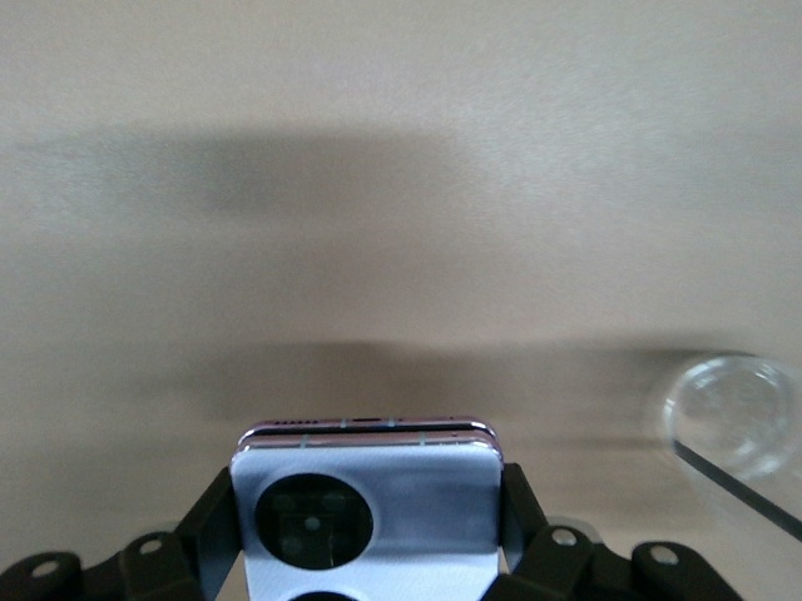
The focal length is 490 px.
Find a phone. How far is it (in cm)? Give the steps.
Location: (369, 507)
Edges: (239, 511), (498, 508)
Size in pixels = sqrt((498 - 239)^2 + (511 - 508)^2) = 259 px
Actual size: about 7.0 cm
Distance = focal length * actual size / size in pixels = 490 * 7.0 / 259 = 13.2 cm
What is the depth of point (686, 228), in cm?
19.7
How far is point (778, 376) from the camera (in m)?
0.213
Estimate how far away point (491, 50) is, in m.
0.181
